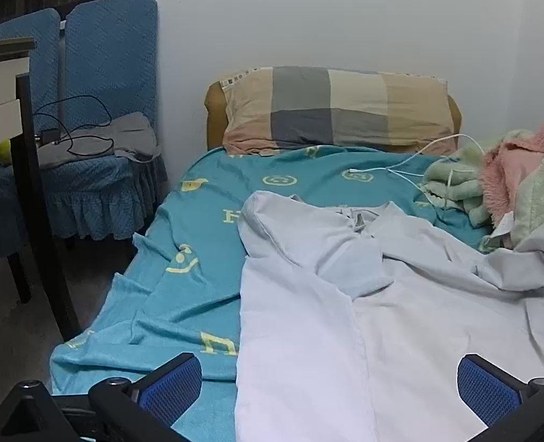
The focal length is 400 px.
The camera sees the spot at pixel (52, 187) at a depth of 101 cm.
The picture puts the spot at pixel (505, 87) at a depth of 128 cm.
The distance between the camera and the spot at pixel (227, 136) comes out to 113 cm.
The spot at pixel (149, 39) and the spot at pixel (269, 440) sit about 134 cm from each other.
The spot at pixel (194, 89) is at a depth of 134 cm.
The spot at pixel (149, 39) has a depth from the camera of 126 cm.
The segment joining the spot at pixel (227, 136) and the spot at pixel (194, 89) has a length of 34 cm.
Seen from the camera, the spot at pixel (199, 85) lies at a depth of 134 cm.
